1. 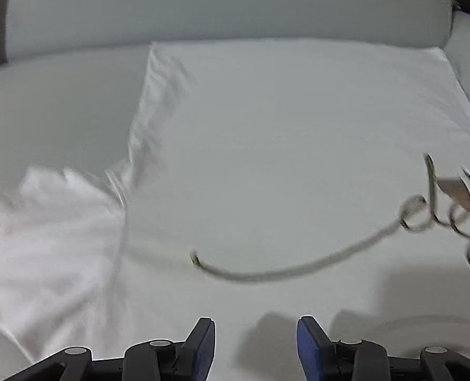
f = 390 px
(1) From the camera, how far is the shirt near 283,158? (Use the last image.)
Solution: 34.9 cm
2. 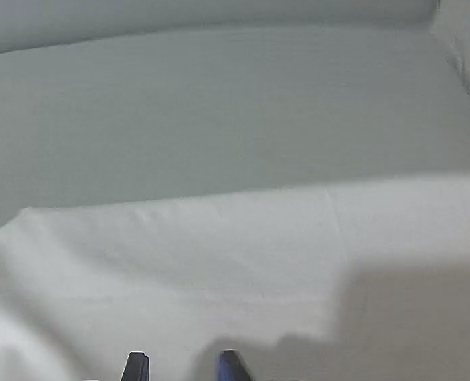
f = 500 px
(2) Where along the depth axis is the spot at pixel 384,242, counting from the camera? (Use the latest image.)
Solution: 27.6 cm
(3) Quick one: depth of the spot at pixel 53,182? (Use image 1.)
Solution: 31.1 cm
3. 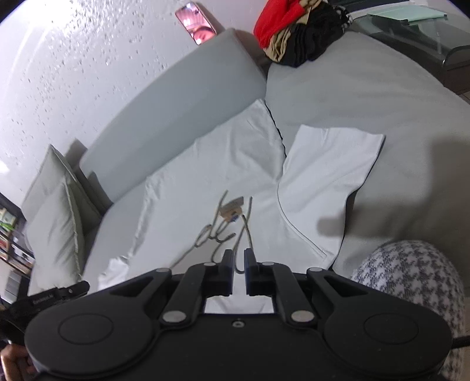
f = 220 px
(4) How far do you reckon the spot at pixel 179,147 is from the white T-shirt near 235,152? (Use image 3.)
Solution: 28.5 cm
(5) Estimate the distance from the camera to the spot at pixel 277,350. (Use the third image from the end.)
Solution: 20.3 cm
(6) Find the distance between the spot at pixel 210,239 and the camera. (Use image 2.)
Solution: 27.4 cm
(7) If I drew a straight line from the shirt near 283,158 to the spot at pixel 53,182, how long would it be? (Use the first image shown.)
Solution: 20.4 cm
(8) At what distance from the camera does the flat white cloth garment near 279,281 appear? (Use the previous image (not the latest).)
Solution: 25.1 cm
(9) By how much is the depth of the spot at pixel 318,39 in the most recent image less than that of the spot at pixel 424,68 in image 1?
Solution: 16.1 cm
